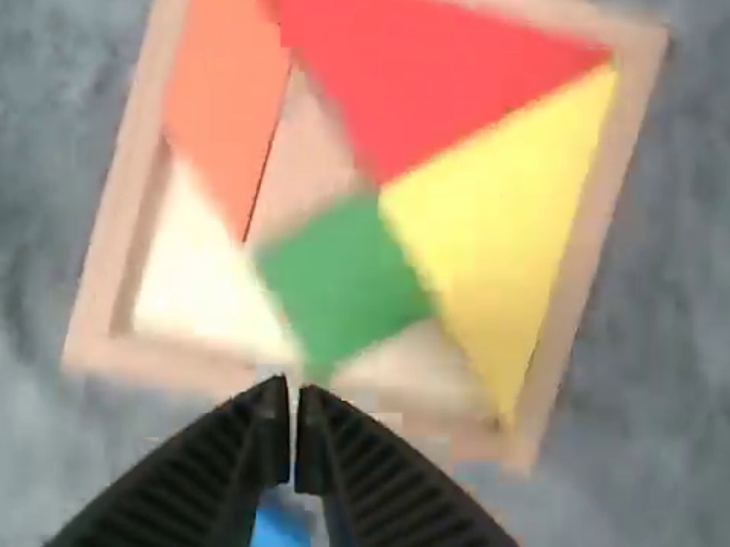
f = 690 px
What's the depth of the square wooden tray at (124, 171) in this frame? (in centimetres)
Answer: 16.9 cm or so.
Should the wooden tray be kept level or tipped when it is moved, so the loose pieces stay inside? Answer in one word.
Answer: Level
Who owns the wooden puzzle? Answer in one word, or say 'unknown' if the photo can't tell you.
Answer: Unknown
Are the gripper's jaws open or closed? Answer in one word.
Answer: Closed
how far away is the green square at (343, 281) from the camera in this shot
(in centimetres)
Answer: Roughly 17.3 cm.
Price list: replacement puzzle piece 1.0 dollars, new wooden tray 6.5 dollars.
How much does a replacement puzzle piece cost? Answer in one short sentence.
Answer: A replacement puzzle piece costs 1.0 dollars.
